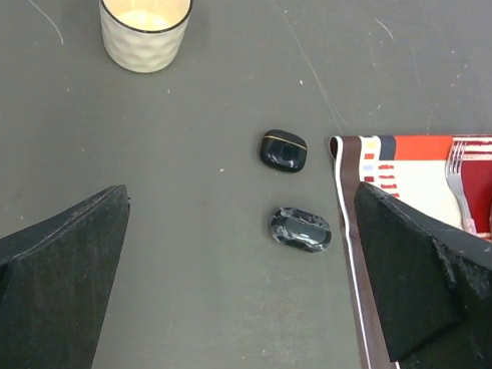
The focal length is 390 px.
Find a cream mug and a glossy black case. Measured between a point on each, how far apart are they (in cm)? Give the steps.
Cream mug: pixel (145, 11), depth ~ 42.6 cm
Glossy black case: pixel (284, 150), depth ~ 43.3 cm
Offset in the image plane ~ 21.5 cm
Depth offset = 43.3 - 42.6 = 0.7 cm
Distance = sqrt(offset in the image plane**2 + depth offset**2) = sqrt(21.5**2 + 0.7**2) = 21.5 cm
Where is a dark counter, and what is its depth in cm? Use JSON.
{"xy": [32, 123], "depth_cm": 39.0}
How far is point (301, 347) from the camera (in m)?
0.39
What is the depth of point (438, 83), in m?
0.57
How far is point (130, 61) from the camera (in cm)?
41.4
